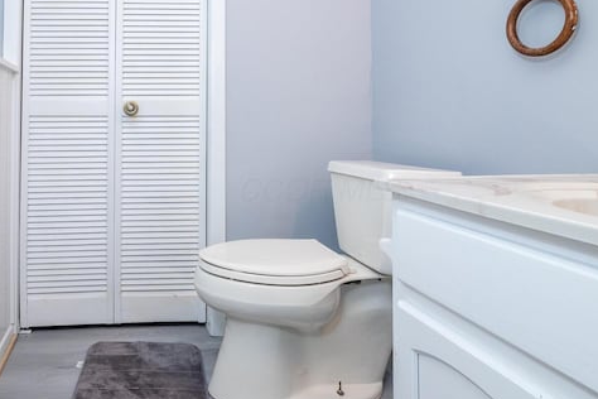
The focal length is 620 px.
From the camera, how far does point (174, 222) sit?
8.35ft

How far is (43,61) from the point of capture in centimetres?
248

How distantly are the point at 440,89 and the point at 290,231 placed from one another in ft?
2.87

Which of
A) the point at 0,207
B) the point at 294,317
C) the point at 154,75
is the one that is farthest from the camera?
the point at 154,75

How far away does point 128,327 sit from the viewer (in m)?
2.56

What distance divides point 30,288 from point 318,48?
1.49 metres

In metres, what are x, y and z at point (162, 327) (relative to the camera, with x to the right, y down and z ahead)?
(-0.56, 0.52, 2.57)

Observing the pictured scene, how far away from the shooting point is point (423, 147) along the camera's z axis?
202 centimetres

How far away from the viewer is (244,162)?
8.00 ft

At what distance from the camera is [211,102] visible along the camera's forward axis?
96.4 inches

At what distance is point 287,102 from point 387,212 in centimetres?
87

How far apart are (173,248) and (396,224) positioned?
63.9 inches

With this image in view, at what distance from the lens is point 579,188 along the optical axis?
1.00 m

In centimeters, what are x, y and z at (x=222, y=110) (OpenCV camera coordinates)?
(-30, -35, 242)

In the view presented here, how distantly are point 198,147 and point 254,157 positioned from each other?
0.85ft

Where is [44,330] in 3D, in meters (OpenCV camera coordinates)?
(-1.02, 0.52, 2.54)

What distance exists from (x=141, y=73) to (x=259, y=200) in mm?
698

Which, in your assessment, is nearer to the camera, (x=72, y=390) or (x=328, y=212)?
(x=72, y=390)

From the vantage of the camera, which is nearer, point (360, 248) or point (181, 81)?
point (360, 248)

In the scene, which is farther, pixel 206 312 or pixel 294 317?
pixel 206 312

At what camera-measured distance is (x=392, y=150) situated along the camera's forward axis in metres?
2.29

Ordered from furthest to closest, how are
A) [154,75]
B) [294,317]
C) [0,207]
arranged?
1. [154,75]
2. [0,207]
3. [294,317]

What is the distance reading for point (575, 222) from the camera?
2.00ft
